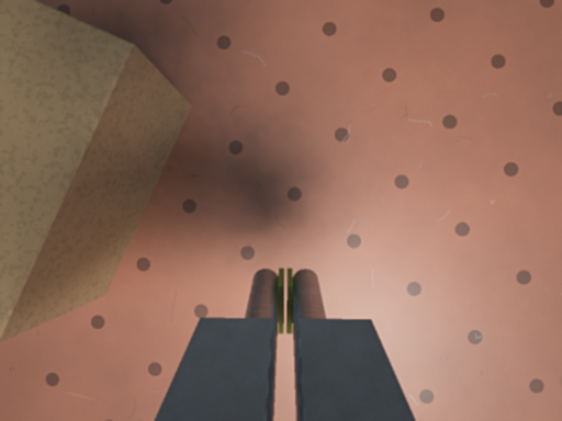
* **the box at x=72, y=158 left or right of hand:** left
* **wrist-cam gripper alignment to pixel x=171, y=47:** left: 68 mm / up: 108 mm
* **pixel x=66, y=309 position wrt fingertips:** left: 105 mm / down: 22 mm / forward: 18 mm
